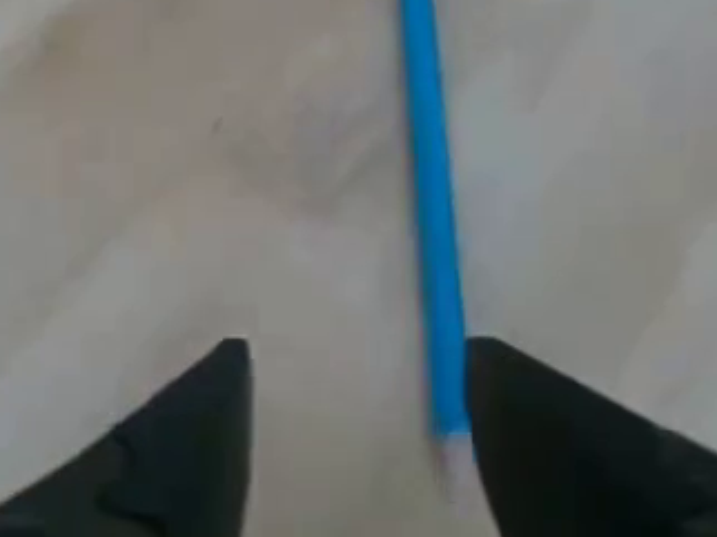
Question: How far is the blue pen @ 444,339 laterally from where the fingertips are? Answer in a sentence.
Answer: To line the gripper up with the blue pen @ 444,339, it needs to move 0.019 metres to the right.

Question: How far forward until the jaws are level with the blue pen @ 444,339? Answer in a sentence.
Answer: Projected onto the approach axis, the distance from the fingertips to the blue pen @ 444,339 comes to 0.036 metres.

